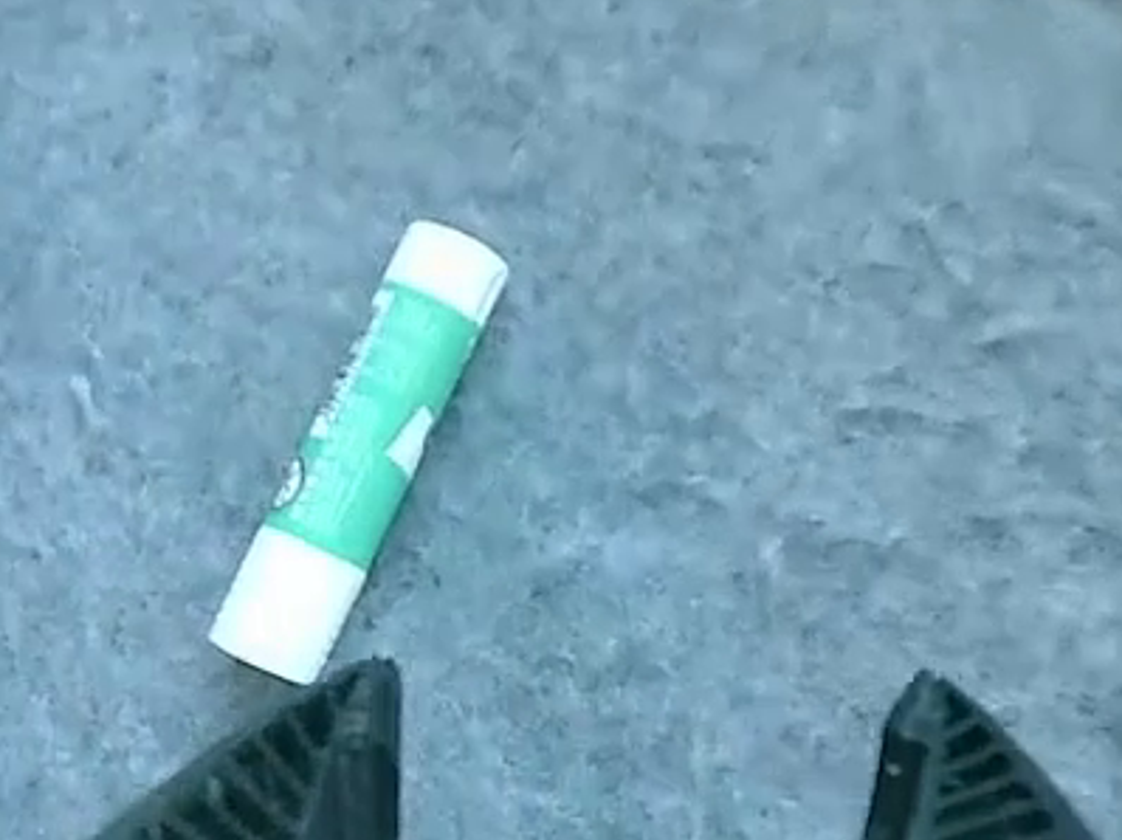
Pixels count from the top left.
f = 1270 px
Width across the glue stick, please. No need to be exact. 0.02 m
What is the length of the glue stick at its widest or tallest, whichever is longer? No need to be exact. 0.08 m
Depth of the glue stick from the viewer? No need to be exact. 0.21 m
